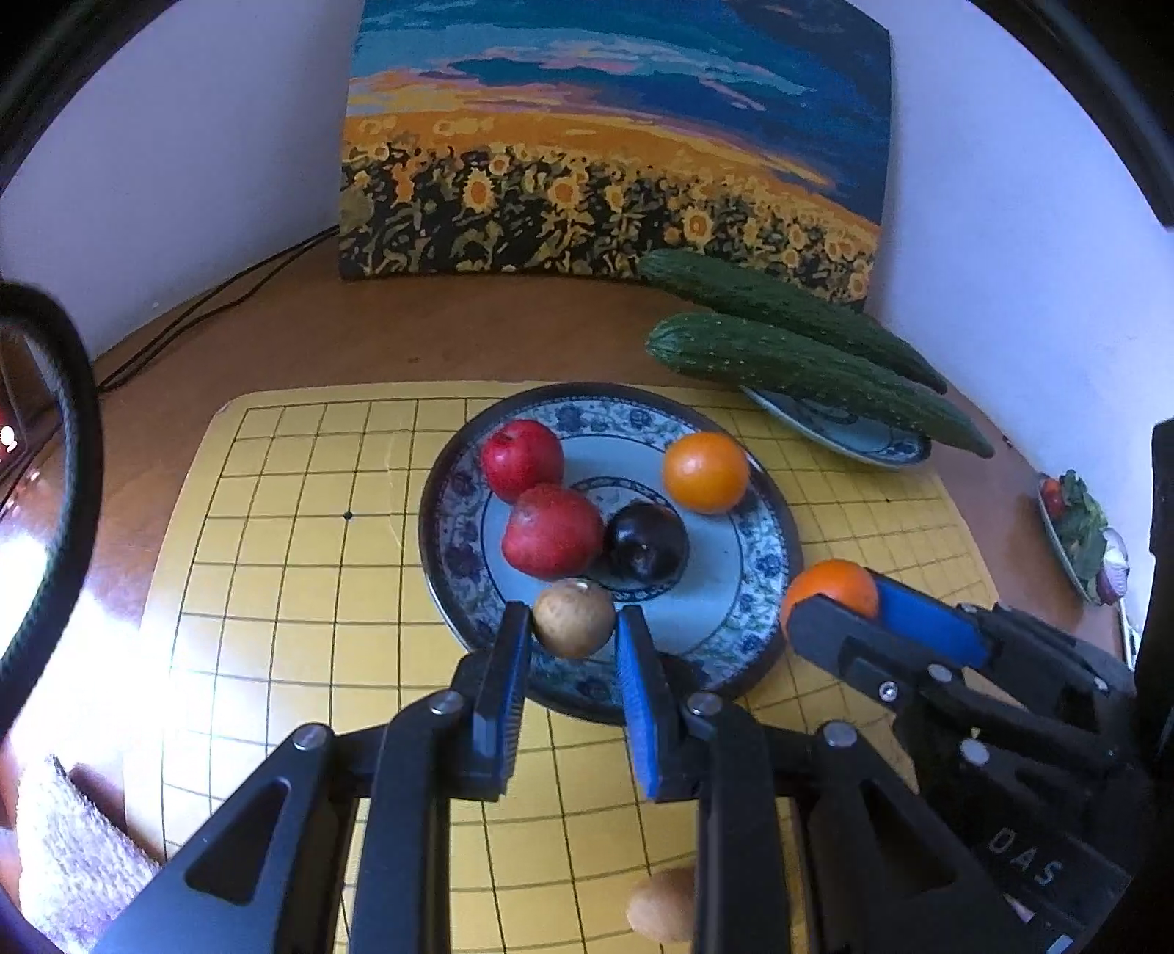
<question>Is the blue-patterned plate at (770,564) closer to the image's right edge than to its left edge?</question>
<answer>yes</answer>
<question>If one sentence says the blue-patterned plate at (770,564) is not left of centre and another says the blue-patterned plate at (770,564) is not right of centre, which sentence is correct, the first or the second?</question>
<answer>the first</answer>
